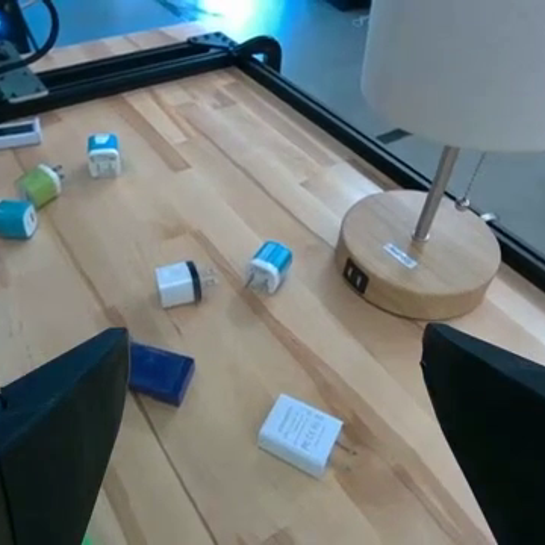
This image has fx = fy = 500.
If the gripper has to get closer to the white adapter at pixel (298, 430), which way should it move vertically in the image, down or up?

Down.

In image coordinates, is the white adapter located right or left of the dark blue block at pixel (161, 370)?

Right.

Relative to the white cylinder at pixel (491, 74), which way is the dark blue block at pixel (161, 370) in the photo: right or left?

Left.

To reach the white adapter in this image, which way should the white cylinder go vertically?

Down.

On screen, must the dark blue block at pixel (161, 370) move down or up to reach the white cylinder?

Up.

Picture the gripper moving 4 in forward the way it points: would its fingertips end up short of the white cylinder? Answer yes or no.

Yes.

